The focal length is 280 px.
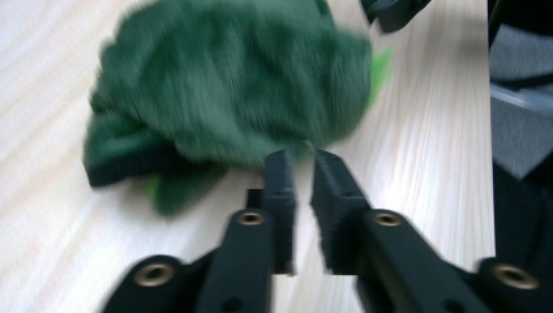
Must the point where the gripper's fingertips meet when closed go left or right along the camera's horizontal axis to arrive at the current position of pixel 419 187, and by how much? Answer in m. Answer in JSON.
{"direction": "right", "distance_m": 0.083}

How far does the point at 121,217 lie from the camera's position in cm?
15.6

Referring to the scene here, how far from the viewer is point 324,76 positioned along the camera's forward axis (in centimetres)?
14.4

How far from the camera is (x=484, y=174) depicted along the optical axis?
0.636ft

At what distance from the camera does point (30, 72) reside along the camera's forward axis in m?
0.199

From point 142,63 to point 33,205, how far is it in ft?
0.331

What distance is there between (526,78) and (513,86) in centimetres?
10.2

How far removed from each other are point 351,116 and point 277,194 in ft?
0.293

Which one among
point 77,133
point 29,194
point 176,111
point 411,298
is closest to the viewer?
point 411,298

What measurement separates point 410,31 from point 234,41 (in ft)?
0.658

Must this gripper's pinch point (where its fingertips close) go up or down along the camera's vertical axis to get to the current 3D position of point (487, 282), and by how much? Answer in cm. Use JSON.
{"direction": "down", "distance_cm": 1.8}

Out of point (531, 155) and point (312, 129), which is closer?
point (312, 129)

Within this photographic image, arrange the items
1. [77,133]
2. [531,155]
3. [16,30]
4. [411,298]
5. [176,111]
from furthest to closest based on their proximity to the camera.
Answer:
[531,155] → [16,30] → [77,133] → [176,111] → [411,298]

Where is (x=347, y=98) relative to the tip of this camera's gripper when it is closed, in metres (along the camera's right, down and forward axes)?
(0.027, -0.037, 0.032)

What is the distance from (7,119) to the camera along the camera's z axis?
0.587 ft

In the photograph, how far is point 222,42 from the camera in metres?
0.140

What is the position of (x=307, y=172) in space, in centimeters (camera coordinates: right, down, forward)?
(1.9, 1.0, 18.1)

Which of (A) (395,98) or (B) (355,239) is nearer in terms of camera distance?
(B) (355,239)

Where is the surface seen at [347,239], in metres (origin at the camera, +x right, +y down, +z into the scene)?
(0.020, 0.024, 0.081)

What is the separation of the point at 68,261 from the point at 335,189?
0.144 meters

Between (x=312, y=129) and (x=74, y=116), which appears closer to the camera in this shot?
(x=312, y=129)

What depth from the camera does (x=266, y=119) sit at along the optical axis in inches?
5.90

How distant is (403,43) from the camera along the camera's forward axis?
254mm

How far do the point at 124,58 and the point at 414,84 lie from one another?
0.686 feet

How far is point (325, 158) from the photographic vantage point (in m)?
0.105

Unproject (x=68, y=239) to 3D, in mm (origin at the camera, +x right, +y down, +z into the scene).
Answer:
(-109, 43, 148)

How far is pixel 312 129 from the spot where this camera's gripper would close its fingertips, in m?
0.045
